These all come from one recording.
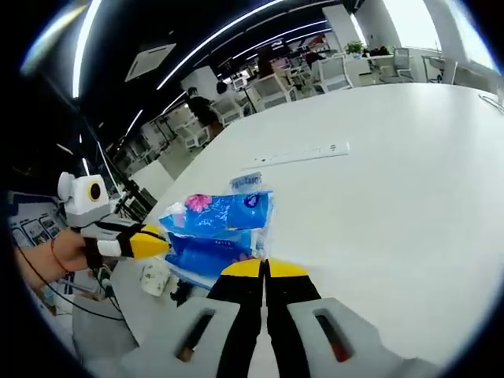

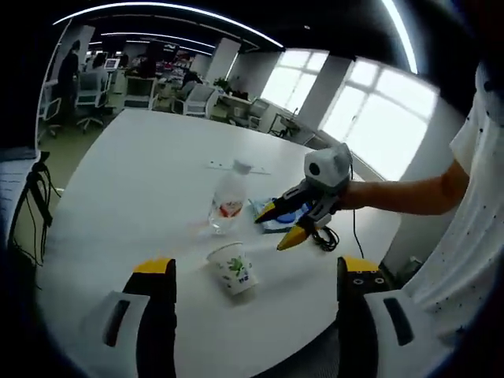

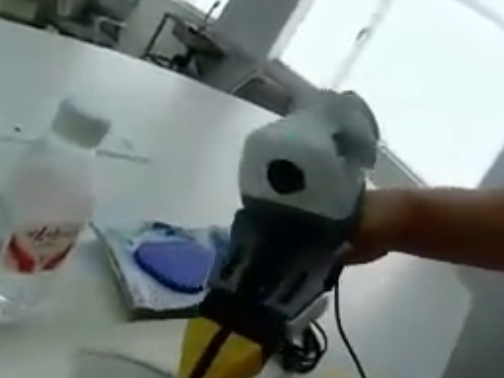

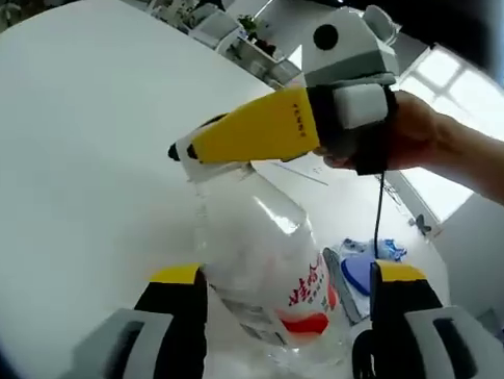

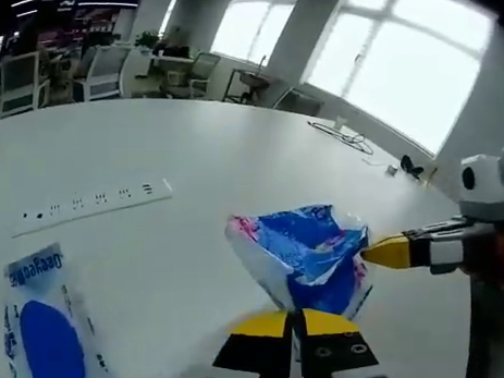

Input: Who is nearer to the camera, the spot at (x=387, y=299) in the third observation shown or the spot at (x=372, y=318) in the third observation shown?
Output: the spot at (x=372, y=318) in the third observation shown
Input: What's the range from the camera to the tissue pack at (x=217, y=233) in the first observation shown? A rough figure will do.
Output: approximately 14 cm
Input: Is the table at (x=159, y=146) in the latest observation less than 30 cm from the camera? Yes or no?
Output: no
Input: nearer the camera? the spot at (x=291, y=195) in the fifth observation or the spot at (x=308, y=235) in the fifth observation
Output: the spot at (x=308, y=235) in the fifth observation
